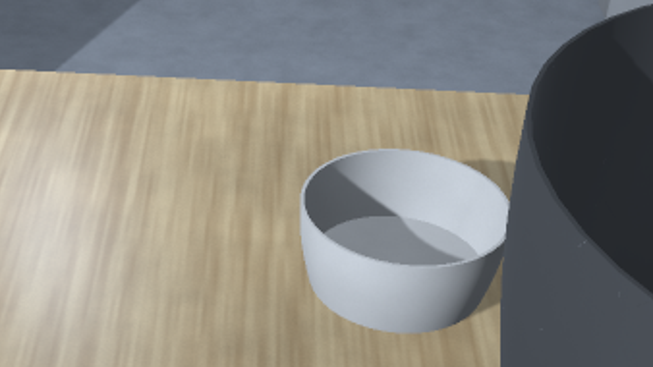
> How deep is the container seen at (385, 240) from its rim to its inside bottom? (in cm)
2.8
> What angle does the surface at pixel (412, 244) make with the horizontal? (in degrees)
0
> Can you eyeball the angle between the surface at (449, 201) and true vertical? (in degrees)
9
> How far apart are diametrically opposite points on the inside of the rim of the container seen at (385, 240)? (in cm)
7.4
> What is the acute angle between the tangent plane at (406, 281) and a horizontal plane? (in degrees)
86
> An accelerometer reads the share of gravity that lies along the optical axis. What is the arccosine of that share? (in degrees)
58
